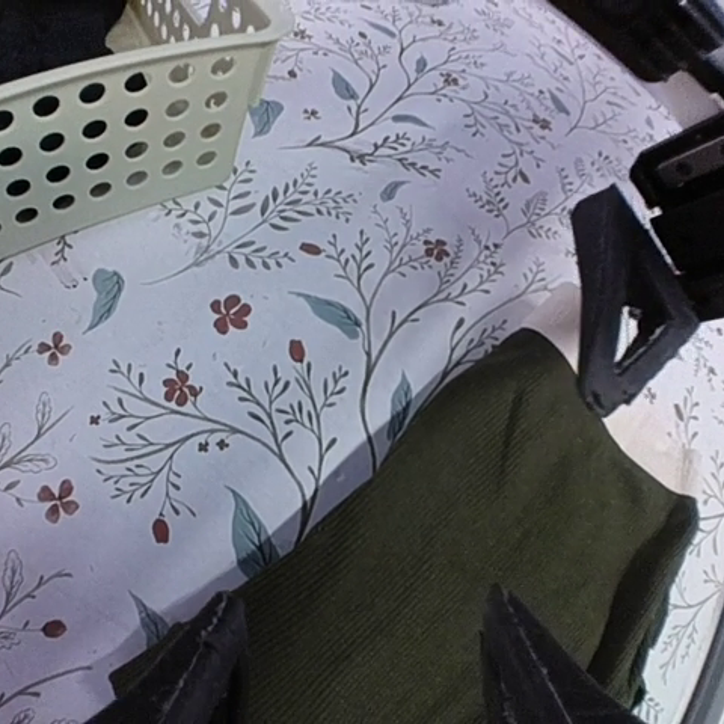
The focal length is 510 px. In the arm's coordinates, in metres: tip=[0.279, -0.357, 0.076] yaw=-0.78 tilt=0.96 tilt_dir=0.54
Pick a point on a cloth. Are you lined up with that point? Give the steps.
Cloth: pixel (507, 489)
Where the gripper would land, going straight down: (299, 608)
Gap right in the picture ≈ 0.079 m
Gap up in the picture ≈ 0.043 m
Picture right, in the arm's axes = (cos(yaw), sin(yaw)) = (cos(-0.78), sin(-0.78)) = (0.711, -0.703)
Picture up, in the arm's axes = (-sin(yaw), cos(yaw)) = (0.703, 0.711)
Move = gap right * picture right + gap up * picture up = 0.079 * (0.711, -0.703) + 0.043 * (0.703, 0.711) = (0.086, -0.025) m
Target = tip + move = (0.279, -0.357) + (0.086, -0.025) = (0.365, -0.382) m
Length of the move = sqrt(0.086^2 + (-0.025)^2) = 0.090 m
Lined up (within 0.02 m)? 0.090 >= 0.02, so no
